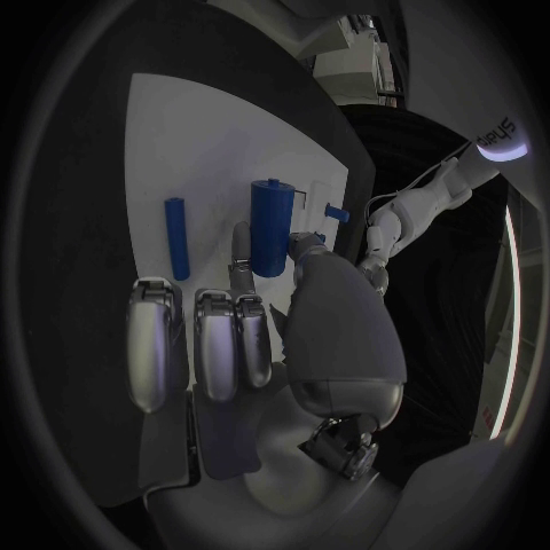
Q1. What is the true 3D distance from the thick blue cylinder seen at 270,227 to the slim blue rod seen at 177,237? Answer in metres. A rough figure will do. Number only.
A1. 0.07

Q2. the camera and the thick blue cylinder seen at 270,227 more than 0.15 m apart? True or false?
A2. false

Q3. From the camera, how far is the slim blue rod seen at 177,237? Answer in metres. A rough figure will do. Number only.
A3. 0.10

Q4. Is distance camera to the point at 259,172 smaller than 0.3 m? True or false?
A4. true

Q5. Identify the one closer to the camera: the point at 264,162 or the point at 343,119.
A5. point at 264,162

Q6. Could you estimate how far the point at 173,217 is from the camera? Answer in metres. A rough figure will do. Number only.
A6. 0.09

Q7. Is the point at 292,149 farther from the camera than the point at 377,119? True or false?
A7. false

